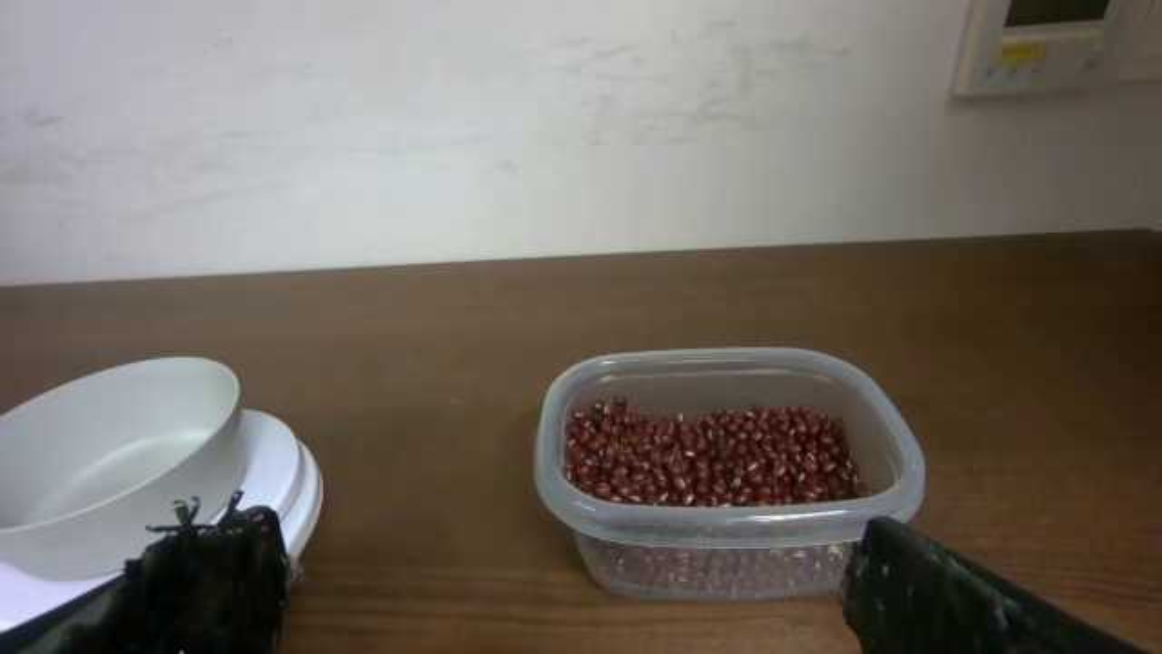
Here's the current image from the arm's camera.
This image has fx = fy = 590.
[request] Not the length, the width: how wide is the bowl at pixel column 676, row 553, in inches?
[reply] 6.2 inches.
